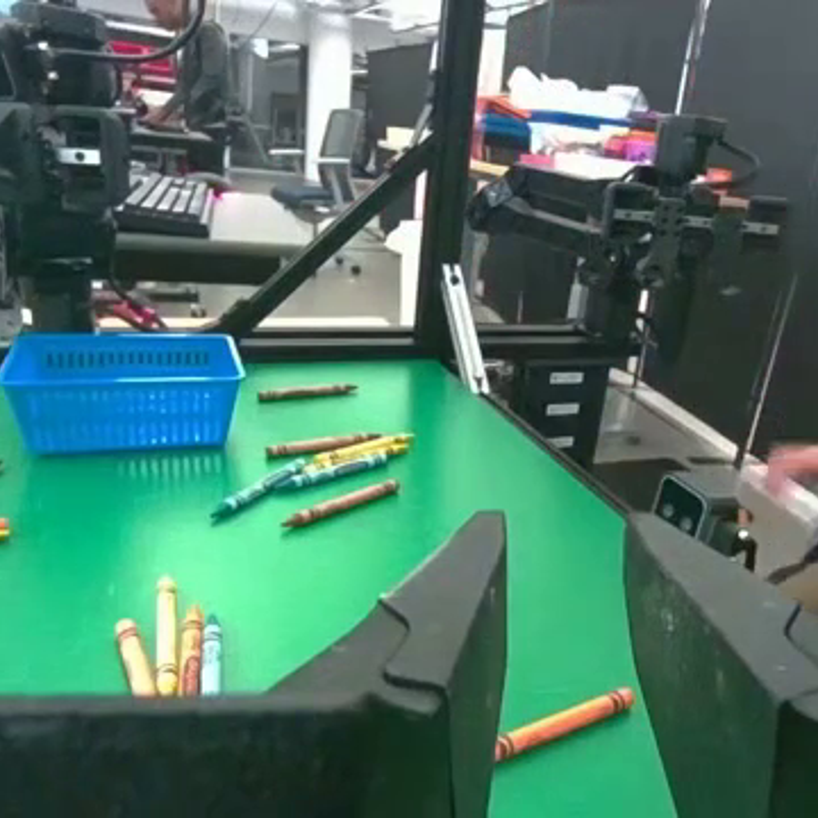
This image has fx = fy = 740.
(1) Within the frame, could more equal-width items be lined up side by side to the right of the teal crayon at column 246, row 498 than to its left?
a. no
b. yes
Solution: b.
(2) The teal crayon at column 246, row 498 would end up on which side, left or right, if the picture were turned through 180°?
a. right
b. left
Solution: a.
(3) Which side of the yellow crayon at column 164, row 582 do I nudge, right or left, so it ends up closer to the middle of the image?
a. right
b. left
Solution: b.
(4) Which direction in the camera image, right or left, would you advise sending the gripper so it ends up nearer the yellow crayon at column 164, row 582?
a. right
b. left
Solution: b.
